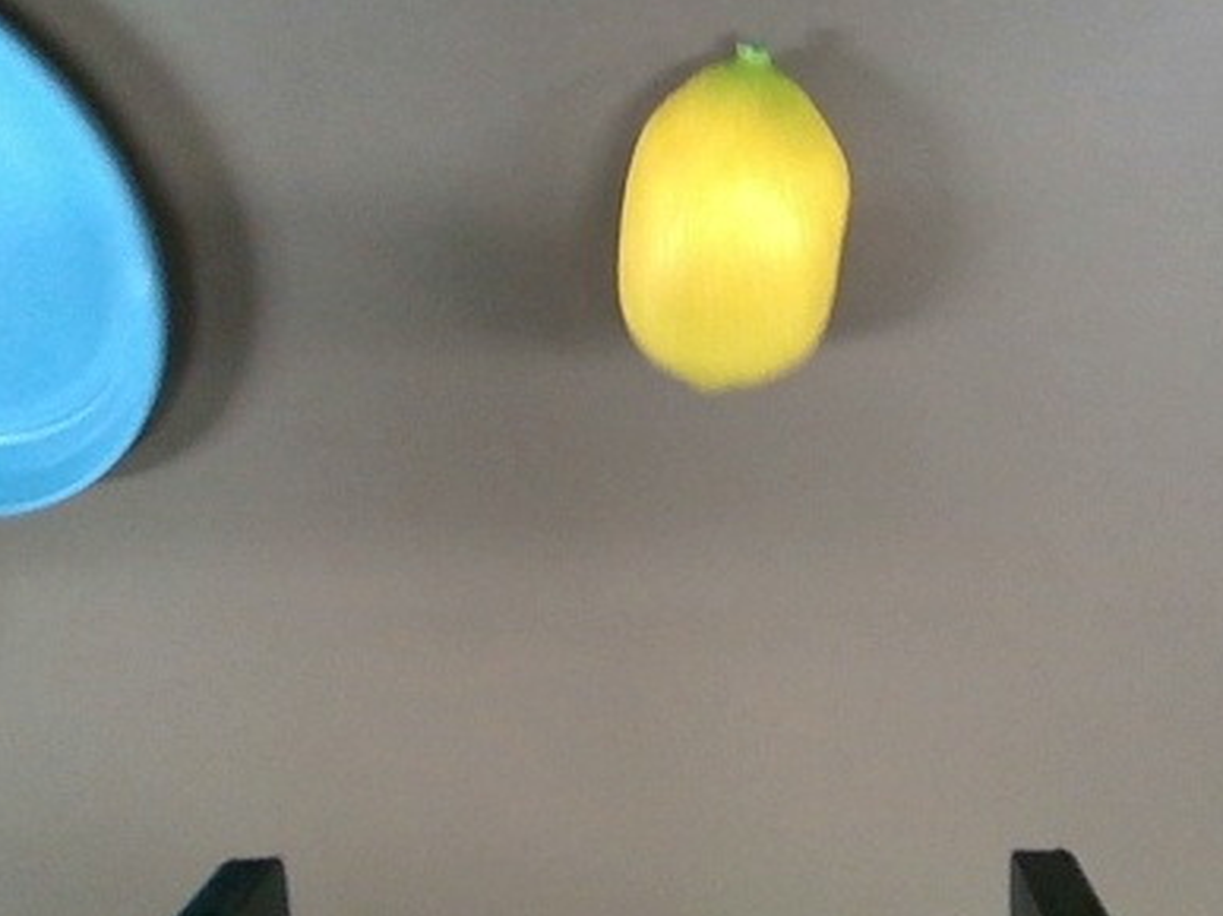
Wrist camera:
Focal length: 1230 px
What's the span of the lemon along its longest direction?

9.3 centimeters

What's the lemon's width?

5.7 centimeters

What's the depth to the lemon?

30.2 centimeters

